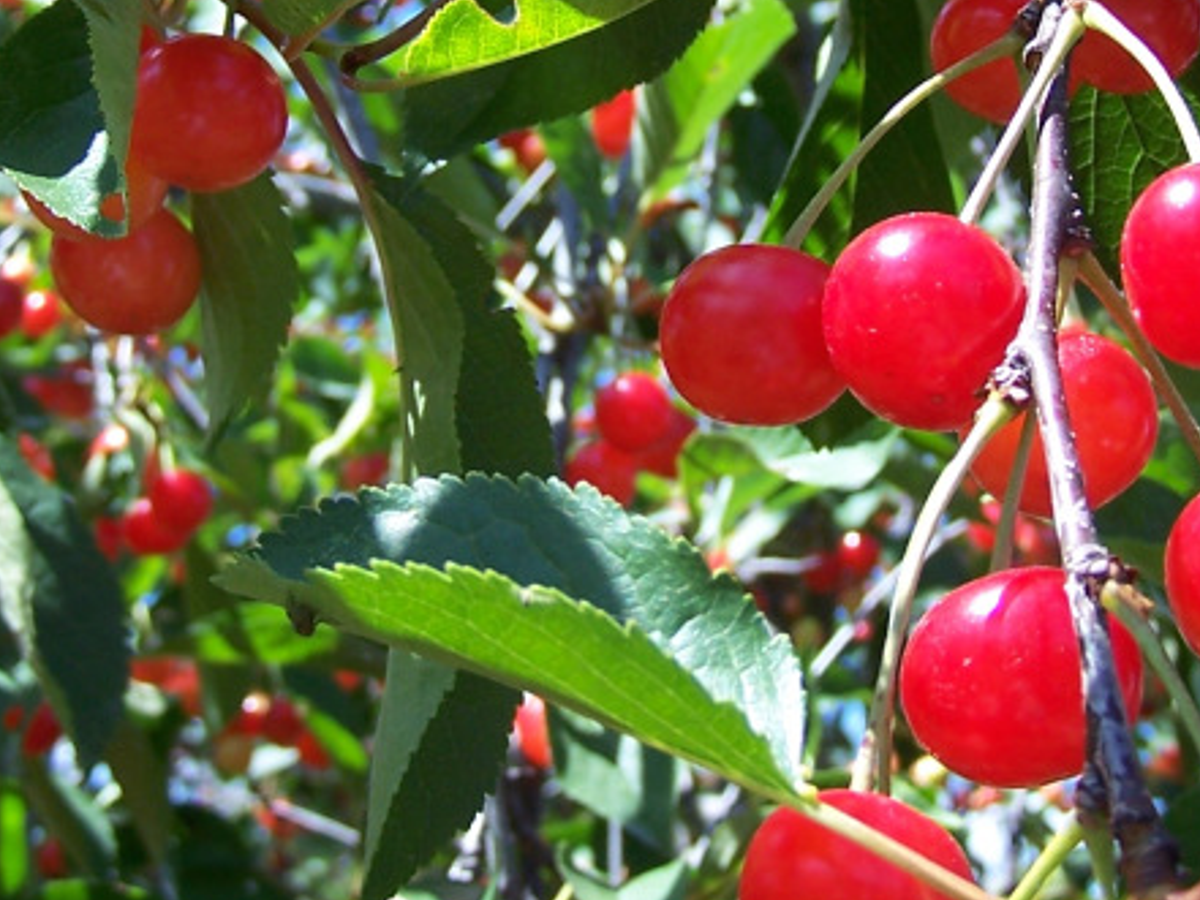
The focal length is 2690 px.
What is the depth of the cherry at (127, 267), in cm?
37.7
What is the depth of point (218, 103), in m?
0.342
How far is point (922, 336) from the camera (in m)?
0.257
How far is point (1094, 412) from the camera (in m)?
0.285
